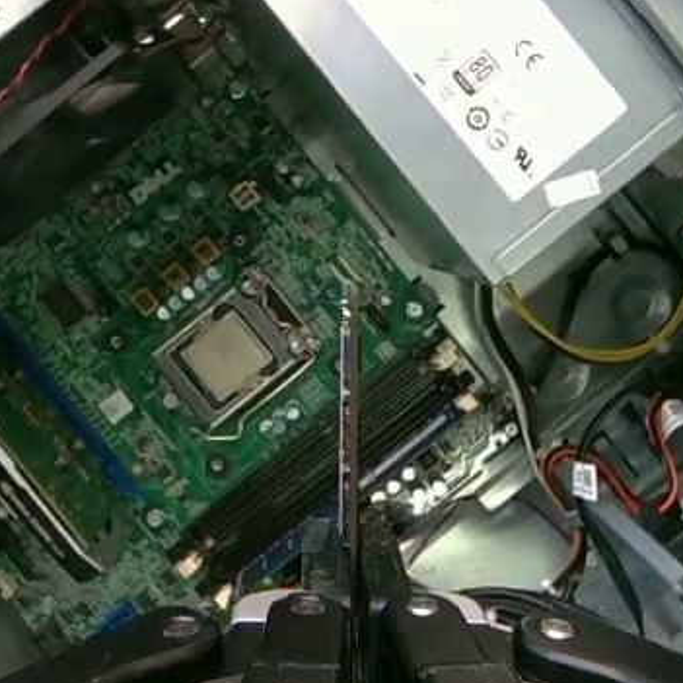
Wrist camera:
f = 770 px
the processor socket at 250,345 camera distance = 356mm
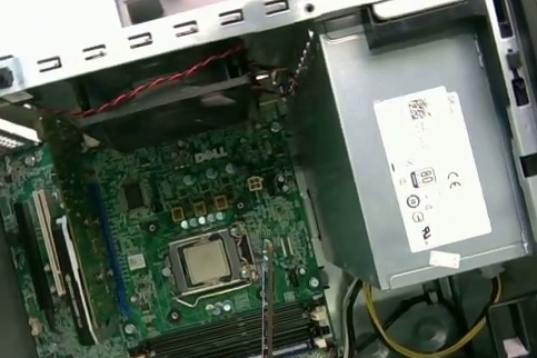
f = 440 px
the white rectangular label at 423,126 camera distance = 220mm
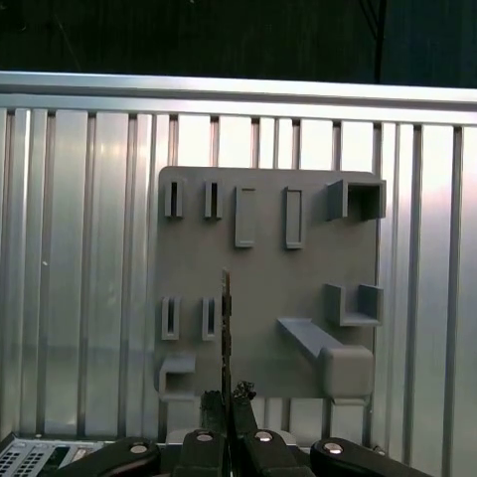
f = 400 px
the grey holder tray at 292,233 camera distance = 363mm
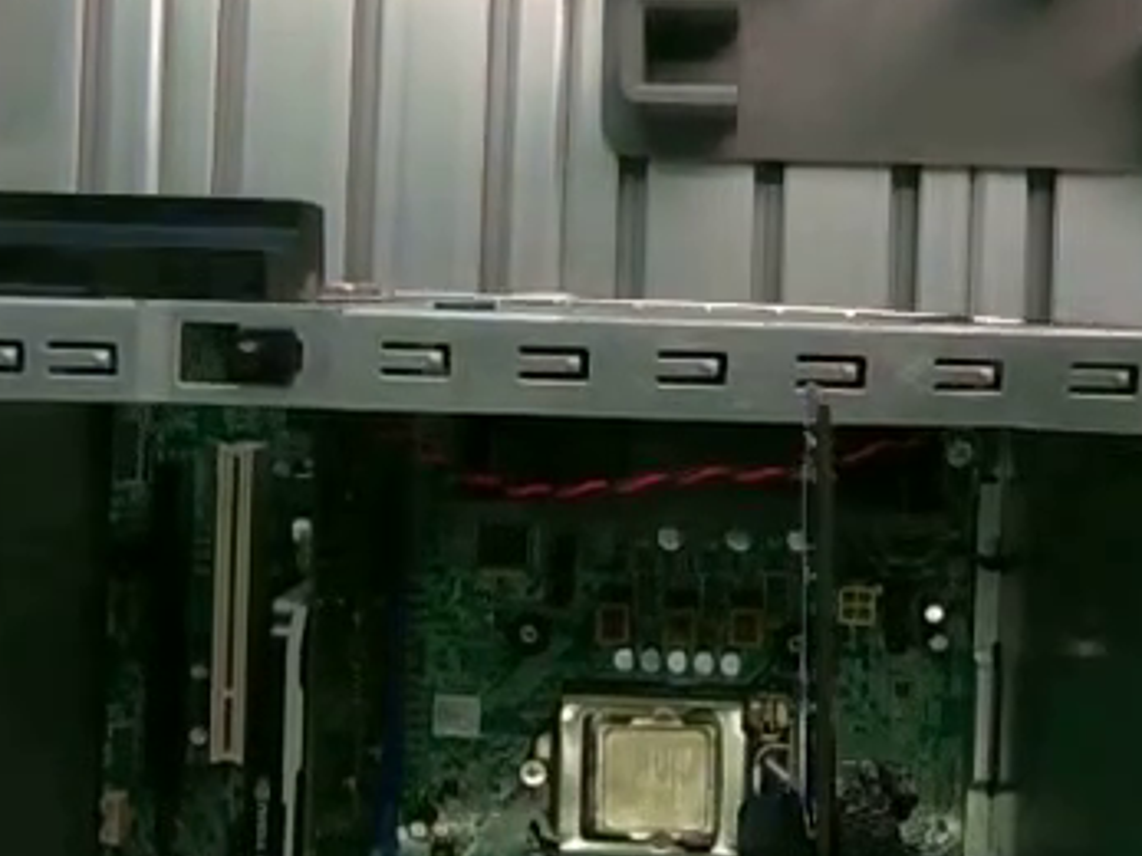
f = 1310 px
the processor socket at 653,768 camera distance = 359mm
